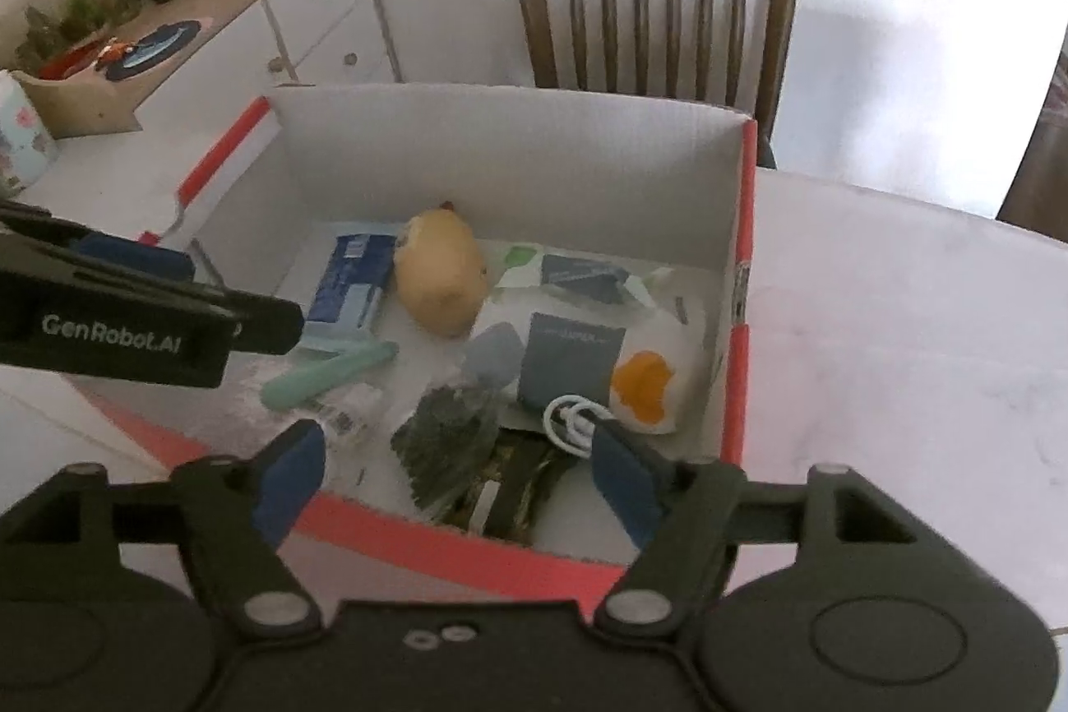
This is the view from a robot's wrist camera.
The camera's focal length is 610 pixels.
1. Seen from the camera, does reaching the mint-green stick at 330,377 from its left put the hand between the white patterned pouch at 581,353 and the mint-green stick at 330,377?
no
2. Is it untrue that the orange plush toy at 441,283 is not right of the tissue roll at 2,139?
yes
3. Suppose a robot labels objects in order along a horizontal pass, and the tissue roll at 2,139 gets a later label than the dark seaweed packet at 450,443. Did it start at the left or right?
right
